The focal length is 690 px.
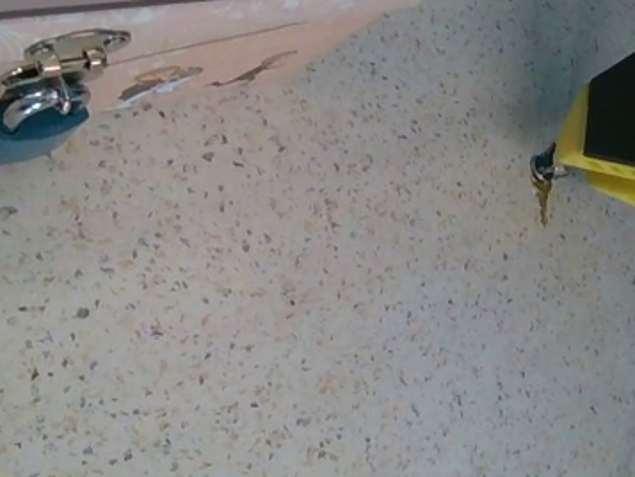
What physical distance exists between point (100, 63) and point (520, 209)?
0.806ft

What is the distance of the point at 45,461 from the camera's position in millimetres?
202

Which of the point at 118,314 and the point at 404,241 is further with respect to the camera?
the point at 404,241

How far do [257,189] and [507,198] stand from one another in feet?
0.478

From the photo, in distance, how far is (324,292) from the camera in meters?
0.271

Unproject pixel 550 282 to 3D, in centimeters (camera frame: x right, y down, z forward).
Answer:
(12.2, 2.3, 35.6)

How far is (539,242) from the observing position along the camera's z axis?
0.356 metres

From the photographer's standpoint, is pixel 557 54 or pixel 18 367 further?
pixel 557 54

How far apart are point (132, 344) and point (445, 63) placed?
20.3cm

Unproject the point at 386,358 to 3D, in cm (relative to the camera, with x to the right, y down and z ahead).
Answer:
(2.9, 5.0, 28.4)

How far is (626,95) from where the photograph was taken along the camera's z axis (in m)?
0.298

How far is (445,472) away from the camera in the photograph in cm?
29.1

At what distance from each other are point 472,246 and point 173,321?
0.154 m

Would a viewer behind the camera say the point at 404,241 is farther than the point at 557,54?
No

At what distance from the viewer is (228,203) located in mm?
253

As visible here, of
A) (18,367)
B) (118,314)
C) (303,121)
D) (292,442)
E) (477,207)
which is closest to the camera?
(18,367)

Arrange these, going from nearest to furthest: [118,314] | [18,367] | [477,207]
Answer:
[18,367] → [118,314] → [477,207]

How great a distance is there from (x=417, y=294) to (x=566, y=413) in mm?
118

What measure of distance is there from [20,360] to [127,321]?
1.33 inches

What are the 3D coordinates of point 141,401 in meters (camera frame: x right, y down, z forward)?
(-0.056, 0.052, 0.222)

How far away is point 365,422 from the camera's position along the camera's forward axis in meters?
0.271

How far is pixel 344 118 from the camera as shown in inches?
11.51

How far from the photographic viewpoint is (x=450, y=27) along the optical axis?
0.342 m
